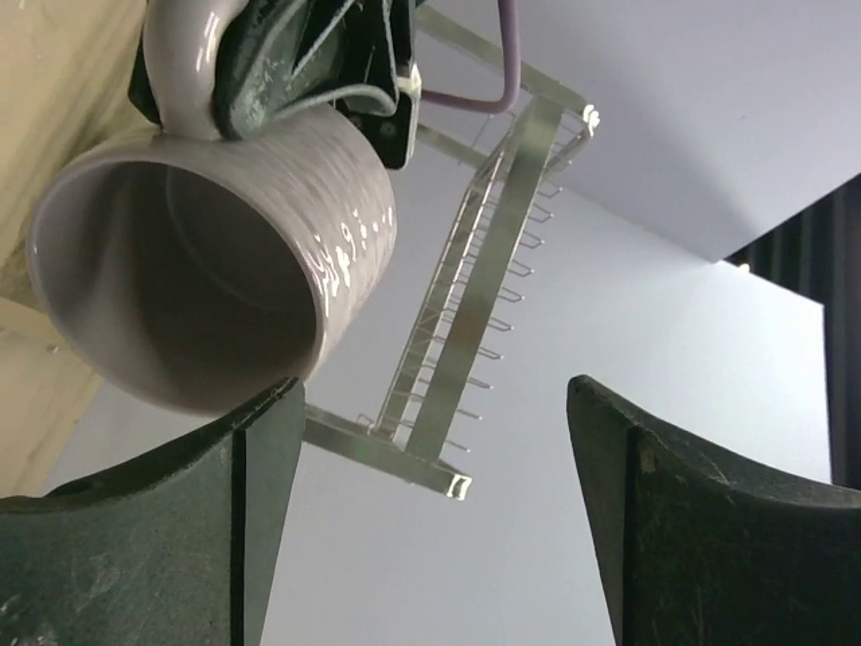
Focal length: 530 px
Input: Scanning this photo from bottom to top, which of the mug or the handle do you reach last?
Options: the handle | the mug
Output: the handle
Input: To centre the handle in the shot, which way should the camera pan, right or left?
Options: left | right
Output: left
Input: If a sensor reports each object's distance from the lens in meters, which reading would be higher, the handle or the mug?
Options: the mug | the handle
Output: the mug
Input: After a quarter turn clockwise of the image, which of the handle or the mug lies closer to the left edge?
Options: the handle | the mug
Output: the mug
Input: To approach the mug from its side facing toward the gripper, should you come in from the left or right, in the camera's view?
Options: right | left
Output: right
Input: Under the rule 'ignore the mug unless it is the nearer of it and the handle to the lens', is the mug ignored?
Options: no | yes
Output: yes
